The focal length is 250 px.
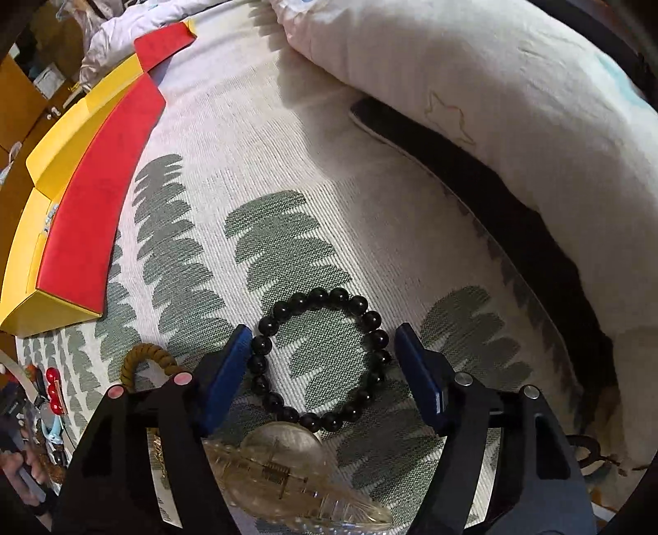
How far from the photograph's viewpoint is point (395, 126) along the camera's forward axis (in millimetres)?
152

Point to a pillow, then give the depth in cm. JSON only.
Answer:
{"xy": [494, 123], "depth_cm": 6.7}

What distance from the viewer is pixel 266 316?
0.12 metres

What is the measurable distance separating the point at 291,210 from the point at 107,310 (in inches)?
5.64

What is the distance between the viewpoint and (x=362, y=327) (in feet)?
0.37

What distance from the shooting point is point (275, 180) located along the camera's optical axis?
0.14m

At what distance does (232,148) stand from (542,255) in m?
0.21

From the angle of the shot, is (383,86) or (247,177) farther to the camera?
(247,177)

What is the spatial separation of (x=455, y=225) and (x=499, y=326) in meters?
0.06

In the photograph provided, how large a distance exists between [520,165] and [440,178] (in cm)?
7.4

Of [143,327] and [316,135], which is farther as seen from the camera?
[316,135]

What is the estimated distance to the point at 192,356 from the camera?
0.11 metres

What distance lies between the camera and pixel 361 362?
107 mm

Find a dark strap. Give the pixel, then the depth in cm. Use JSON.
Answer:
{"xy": [473, 173], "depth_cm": 12.9}

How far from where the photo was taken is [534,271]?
4.44 inches

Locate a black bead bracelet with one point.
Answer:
(321,358)

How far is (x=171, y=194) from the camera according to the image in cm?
14.5

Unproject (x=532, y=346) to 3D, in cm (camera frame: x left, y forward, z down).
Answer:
(-11.4, 10.0, 4.5)

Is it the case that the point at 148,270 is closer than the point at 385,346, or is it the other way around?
the point at 385,346

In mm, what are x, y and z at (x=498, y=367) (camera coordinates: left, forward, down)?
(-88, 99, 52)

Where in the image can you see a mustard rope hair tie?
(144,358)
